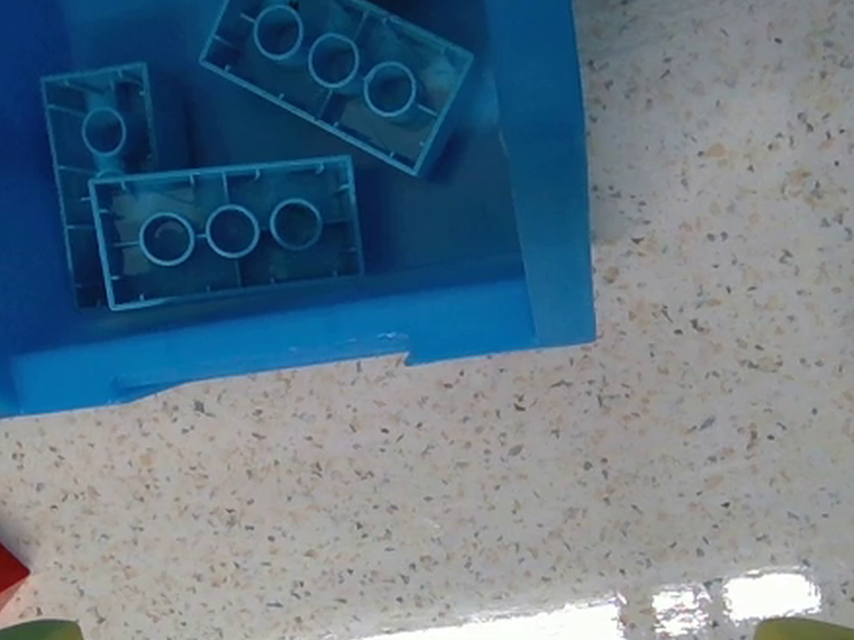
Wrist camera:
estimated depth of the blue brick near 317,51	18.7 centimetres
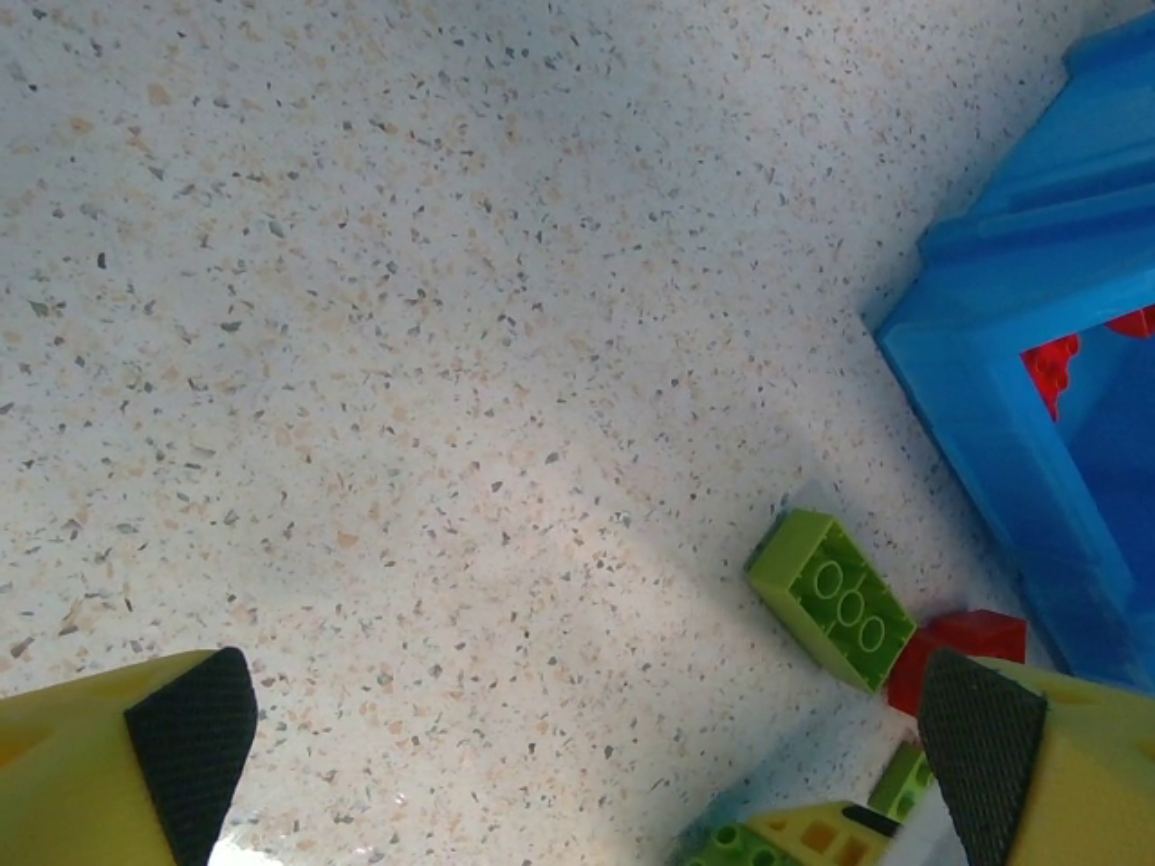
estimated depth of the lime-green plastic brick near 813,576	23.2 centimetres
